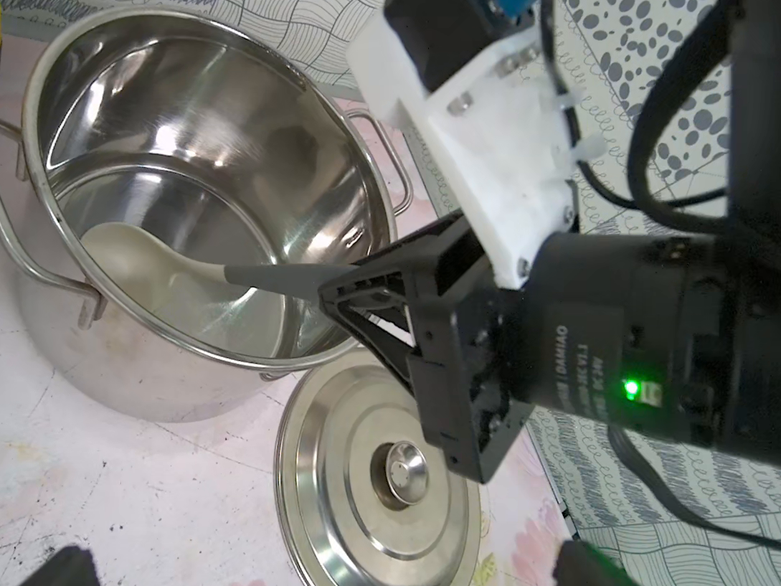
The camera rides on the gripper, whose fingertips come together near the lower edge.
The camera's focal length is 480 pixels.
**Question:** Relative to the hand, does the lid @ (379, 516) fall on the left or right? Answer in JSON.
**Answer:** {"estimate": "right"}

**Question:** Tell me the horizontal and vertical moves to align the end effector with the pot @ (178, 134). Measure in centimetres. Answer in JSON. Count left and down as positive.
**Answer:** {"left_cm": 13.8, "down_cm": -1.1}

**Question:** the depth at the lid @ (379, 516)? Measure in centimetres. Answer in JSON.
**Answer:** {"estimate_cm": 46.4}

**Question:** After going 30 centimeters forward, am I still short of the pot? Answer in JSON.
**Answer:** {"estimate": true}

